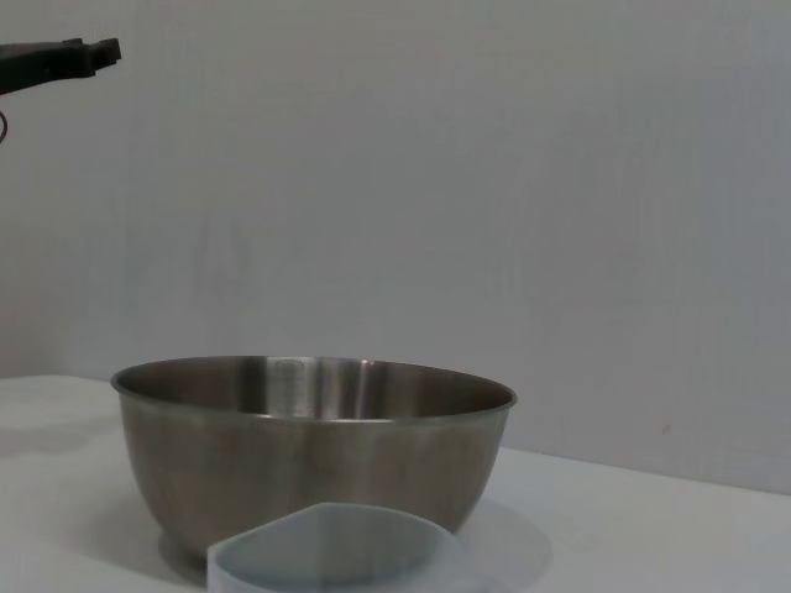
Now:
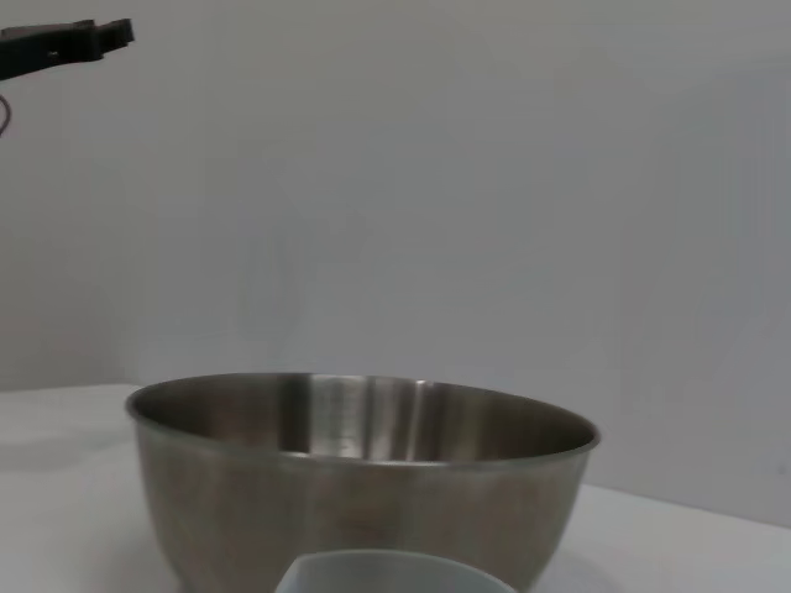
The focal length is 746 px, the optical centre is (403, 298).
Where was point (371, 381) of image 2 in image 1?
[320, 361]
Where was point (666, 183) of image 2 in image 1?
[571, 183]
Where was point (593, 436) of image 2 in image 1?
[511, 398]
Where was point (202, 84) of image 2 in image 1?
[141, 84]
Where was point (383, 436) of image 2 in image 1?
[332, 407]
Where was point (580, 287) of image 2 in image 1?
[499, 274]
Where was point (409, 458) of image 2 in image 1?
[355, 427]
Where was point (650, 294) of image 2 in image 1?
[559, 280]
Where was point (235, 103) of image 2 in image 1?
[175, 102]
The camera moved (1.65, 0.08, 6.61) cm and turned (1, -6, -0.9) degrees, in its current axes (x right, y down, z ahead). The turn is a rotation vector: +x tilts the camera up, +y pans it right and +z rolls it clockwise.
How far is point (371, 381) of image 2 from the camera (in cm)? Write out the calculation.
In image 1: (320, 361)
Lens distortion: small
Without the rotation = (320, 361) rotated by (-1, 6, 0.9) degrees = (397, 373)
Shift in x = 397 - 371 = 26 px
Pixels from centre = 397 - 403 = -6 px
Depth = (focal length · move right - pixels from centre · move ahead) / shift = (746 · 1.65 - (-6) · 6.61) / 26 = (1230.9 - (-39.66)) / 26 = 1270.56 / 26 = 48.9 cm
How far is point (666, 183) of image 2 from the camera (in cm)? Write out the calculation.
In image 1: (571, 183)
Lens distortion: small
Without the rotation = (571, 183) rotated by (-1, 6, 0.9) degrees = (657, 196)
Shift in y = 196 - 183 = 13 px
Pixels from centre = 196 - 298 = -102 px
Depth = (focal length · move down - pixels from centre · move ahead) / shift = (746 · 0.08 - (-102) · 6.61) / 13 = (59.68 - (-674.22)) / 13 = 733.9 / 13 = 56.5 cm
